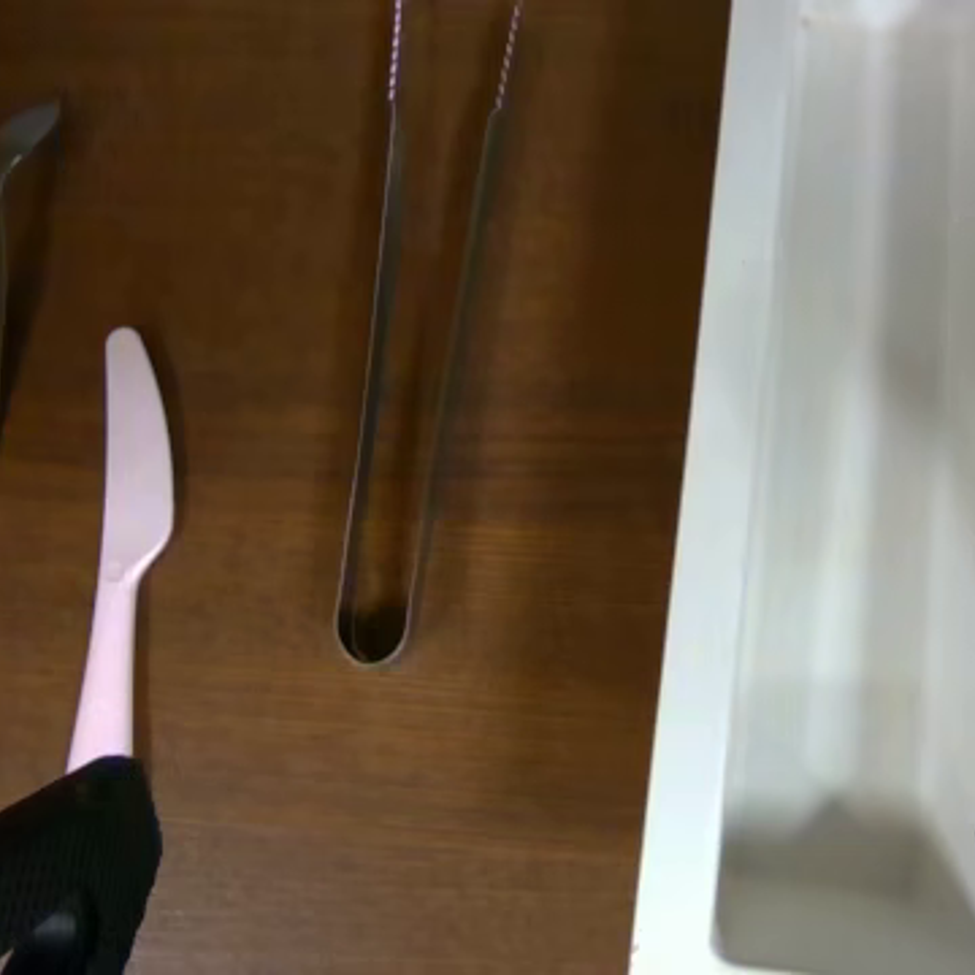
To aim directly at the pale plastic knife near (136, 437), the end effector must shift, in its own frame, down.
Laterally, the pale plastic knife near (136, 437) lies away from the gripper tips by 139 millimetres left.
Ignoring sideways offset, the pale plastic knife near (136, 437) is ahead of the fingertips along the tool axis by 185 millimetres.
